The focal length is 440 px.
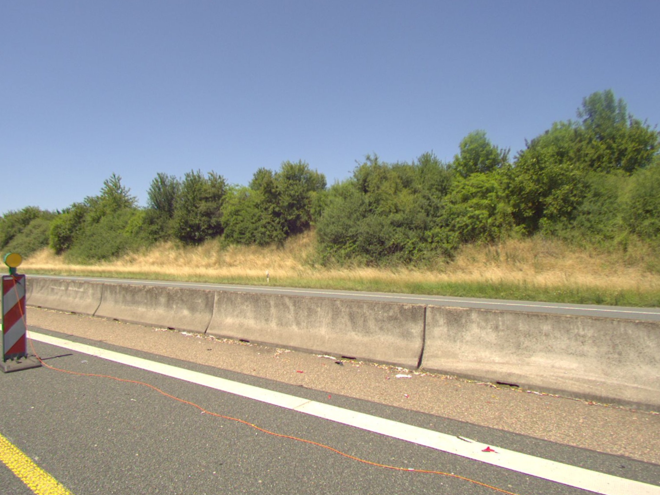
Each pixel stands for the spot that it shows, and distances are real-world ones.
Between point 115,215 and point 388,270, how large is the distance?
3960 cm

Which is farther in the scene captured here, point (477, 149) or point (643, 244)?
point (477, 149)

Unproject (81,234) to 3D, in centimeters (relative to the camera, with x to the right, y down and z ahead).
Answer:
(-3272, -167, 5534)

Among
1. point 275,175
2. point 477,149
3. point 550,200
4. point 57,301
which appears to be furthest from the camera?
point 275,175

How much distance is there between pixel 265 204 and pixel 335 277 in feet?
45.3

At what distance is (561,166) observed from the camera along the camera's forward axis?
26814 millimetres

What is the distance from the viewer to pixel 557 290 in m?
20.3

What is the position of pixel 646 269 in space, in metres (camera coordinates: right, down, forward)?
(14.50, 0.99, 22.03)

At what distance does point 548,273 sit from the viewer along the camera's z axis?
24.1 m

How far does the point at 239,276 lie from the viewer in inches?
1244

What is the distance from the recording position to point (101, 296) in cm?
1007

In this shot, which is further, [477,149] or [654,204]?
[477,149]

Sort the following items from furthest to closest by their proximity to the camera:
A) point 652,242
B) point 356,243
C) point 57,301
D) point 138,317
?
point 356,243
point 652,242
point 57,301
point 138,317

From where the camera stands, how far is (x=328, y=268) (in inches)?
1224

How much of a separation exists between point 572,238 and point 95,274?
39.6 metres

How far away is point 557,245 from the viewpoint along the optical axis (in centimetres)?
2579

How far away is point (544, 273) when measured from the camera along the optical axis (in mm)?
24326

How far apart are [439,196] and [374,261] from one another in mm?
6224

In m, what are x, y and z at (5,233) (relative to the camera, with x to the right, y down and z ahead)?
(-55.50, -2.37, 70.46)

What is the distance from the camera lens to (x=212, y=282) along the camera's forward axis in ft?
104

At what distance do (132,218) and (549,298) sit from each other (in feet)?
151

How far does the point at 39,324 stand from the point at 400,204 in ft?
82.5

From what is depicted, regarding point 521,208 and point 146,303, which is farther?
point 521,208
